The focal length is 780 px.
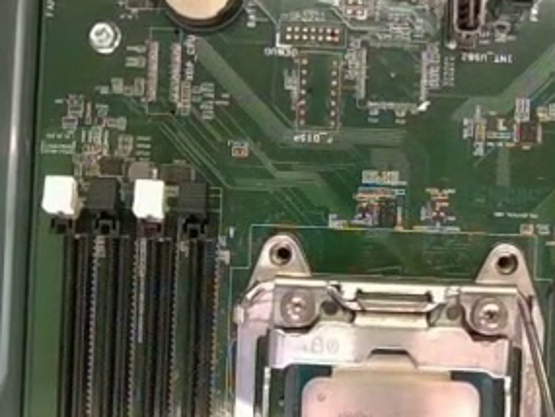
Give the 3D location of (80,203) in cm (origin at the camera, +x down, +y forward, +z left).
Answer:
(-0.1, 18.5, 4.5)

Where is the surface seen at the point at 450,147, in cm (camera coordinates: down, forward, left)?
(-1.5, 18.9, -4.3)

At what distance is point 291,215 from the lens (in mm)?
193

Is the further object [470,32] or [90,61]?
[90,61]

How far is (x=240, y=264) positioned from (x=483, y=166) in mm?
65

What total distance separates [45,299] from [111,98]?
0.170 ft

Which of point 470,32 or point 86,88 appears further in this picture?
point 86,88

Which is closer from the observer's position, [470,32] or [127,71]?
[470,32]

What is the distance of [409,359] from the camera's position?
183mm

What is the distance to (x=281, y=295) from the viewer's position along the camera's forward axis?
188 mm

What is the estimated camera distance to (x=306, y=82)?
19.3 cm

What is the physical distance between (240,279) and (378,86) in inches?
2.31

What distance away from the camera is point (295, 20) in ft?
0.63

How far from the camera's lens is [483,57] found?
7.43 inches

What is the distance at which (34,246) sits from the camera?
7.76 inches

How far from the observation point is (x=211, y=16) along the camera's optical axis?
18.8 centimetres
